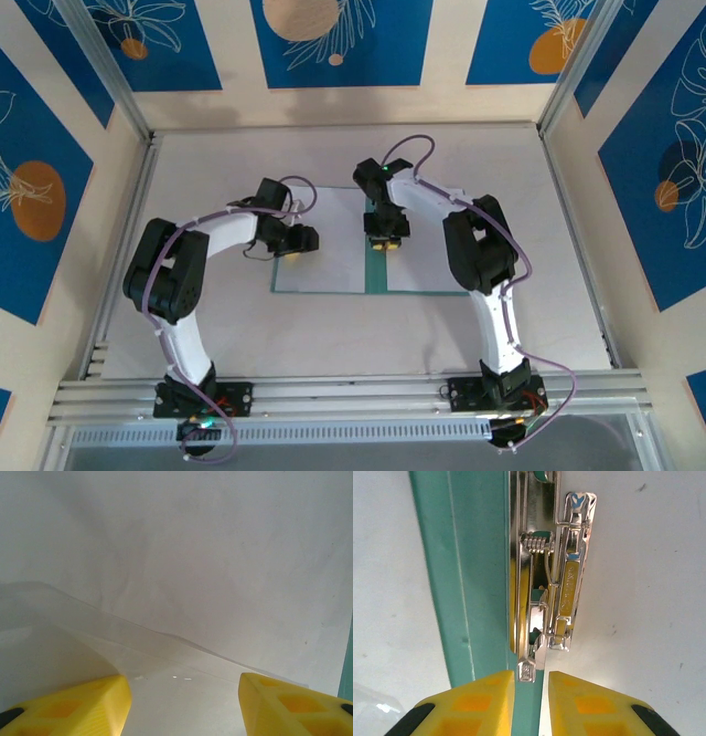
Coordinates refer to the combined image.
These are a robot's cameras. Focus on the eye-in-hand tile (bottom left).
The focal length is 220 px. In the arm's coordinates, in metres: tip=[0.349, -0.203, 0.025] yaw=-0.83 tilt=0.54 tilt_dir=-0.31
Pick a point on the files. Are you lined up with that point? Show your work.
Files: at (160, 661)
Going straight down, the gripper lands at: (175, 679)
Error right in the picture ~ -0.008 m
Error up in the picture ~ 0.010 m
Picture right, in the arm's axes = (cos(yaw), sin(yaw)) = (cos(-0.83), sin(-0.83)) = (0.675, -0.738)
Picture up, in the arm's axes = (-sin(yaw), cos(yaw)) = (0.738, 0.675)
Move = error right * picture right + error up * picture up = -0.008 * (0.675, -0.738) + 0.010 * (0.738, 0.675) = (0.002, 0.013) m
New position = tip + move = (0.349, -0.203) + (0.002, 0.013) = (0.351, -0.190) m
Length of the move = sqrt(0.002**2 + 0.013**2) = 0.013 m
Lined up (within 0.02 m)? 0.013 < 0.02, so yes
